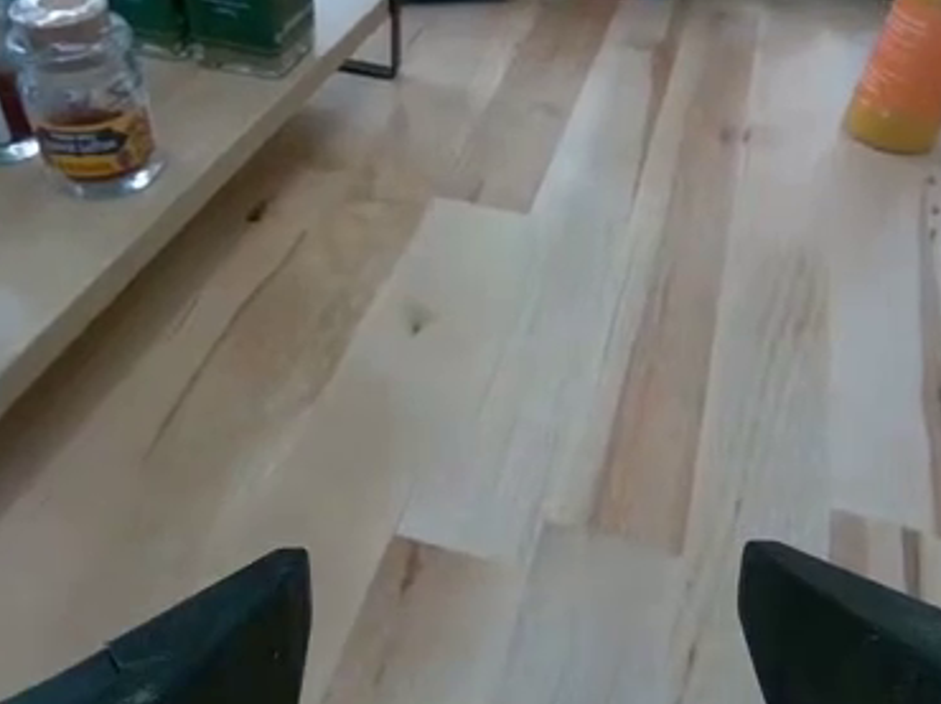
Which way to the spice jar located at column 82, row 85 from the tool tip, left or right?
left

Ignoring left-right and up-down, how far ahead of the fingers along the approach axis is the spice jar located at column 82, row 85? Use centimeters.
19.0

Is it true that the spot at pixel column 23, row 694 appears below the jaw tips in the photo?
yes

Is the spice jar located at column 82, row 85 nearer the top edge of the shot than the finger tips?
yes

